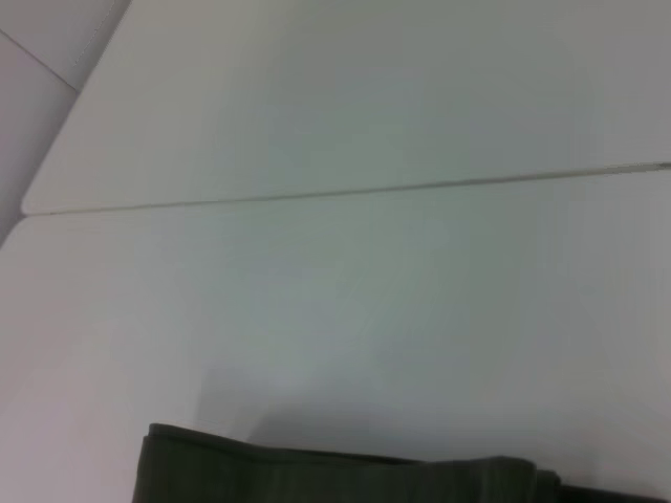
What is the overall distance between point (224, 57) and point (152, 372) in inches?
13.85

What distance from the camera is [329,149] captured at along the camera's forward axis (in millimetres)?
497

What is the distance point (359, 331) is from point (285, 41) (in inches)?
13.57

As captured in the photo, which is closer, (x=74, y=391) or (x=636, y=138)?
(x=636, y=138)

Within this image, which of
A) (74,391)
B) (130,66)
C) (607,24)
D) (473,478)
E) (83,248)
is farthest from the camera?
(130,66)

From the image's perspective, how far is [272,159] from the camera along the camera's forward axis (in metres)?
0.533

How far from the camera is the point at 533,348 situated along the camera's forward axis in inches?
12.80

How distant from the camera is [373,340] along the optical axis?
0.382 metres

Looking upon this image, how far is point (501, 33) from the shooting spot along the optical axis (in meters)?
0.454

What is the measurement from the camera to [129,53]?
815mm

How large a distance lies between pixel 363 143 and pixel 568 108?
15.1cm

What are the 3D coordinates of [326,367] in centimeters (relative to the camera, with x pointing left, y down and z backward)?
(1.0, 7.1, -39.2)

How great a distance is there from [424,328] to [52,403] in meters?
0.338

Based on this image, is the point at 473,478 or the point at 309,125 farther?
the point at 309,125

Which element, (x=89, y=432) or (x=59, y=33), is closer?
(x=89, y=432)

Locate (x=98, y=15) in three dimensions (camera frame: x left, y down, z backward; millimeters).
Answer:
(340, -331, -892)

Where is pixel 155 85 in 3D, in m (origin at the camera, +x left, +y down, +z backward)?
(0.213, -0.191, -0.729)

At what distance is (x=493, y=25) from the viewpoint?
46.3 cm

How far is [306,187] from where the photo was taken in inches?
19.28

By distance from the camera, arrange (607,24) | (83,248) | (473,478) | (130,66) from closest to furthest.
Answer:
1. (473,478)
2. (607,24)
3. (83,248)
4. (130,66)

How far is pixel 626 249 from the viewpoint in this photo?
1.062 ft

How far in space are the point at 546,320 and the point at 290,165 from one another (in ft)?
0.852

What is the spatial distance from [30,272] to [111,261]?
13.3cm
